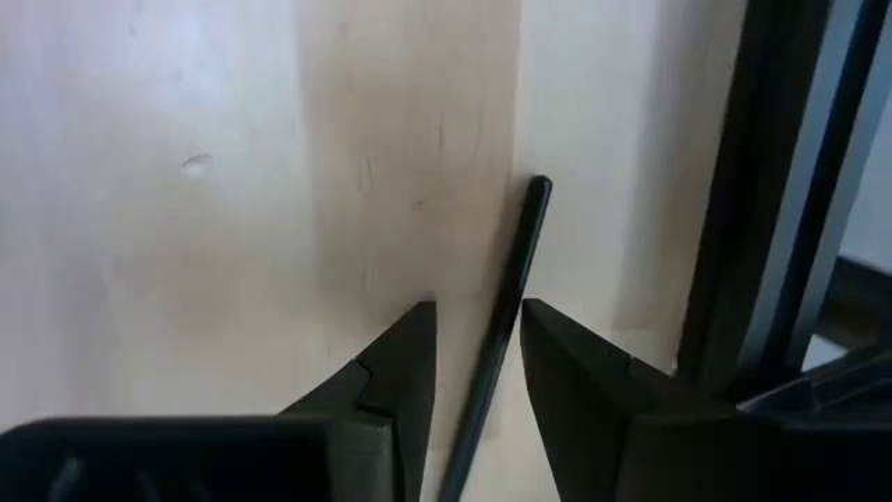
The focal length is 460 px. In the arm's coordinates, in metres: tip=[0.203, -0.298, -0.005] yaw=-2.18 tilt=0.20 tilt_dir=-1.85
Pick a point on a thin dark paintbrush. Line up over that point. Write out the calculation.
Thin dark paintbrush: at (514, 272)
Spot straight below the gripper: (487, 327)
Gap right in the picture ≈ 0.005 m
Gap up in the picture ≈ 0.014 m
Picture right, in the arm's axes = (cos(yaw), sin(yaw)) = (cos(-2.18), sin(-2.18)) = (-0.572, -0.820)
Picture up, in the arm's axes = (-sin(yaw), cos(yaw)) = (0.820, -0.572)
Move = gap right × picture right + gap up × picture up = 0.005 × (-0.572, -0.820) + 0.014 × (0.820, -0.572) = (0.009, -0.012) m
Target = tip + move = (0.203, -0.298) + (0.009, -0.012) = (0.212, -0.310) m
Length of the move = √(0.009² + (-0.012)²) = 0.015 m
Lined up to begin with (within 0.02 m)? 0.015 < 0.02, so yes
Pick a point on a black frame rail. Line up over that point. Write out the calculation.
Black frame rail: at (760, 209)
Spot straight below the gripper: (487, 327)
Gap right in the picture ≈ 0.059 m
Gap up in the picture ≈ 0.029 m
Picture right, in the arm's axes = (cos(yaw), sin(yaw)) = (cos(-2.18), sin(-2.18)) = (-0.572, -0.820)
Picture up, in the arm's axes = (-sin(yaw), cos(yaw)) = (0.820, -0.572)
Move = gap right × picture right + gap up × picture up = 0.059 × (-0.572, -0.820) + 0.029 × (0.820, -0.572) = (-0.010, -0.065) m
Target = tip + move = (0.203, -0.298) + (-0.010, -0.065) = (0.193, -0.363) m
Length of the move = √((-0.010)² + (-0.065)²) = 0.066 m
Lined up to begin with (within 0.02 m)? 0.066 ≥ 0.02, so no
